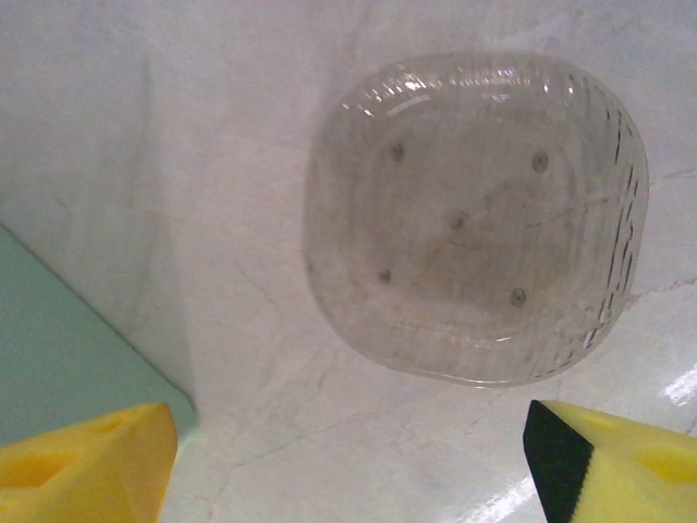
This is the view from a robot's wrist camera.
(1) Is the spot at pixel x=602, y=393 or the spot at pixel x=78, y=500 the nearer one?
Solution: spot at pixel x=78, y=500
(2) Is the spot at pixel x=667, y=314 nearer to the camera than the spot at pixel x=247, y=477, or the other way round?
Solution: spot at pixel x=667, y=314
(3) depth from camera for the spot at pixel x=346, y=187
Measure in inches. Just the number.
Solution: 8.9
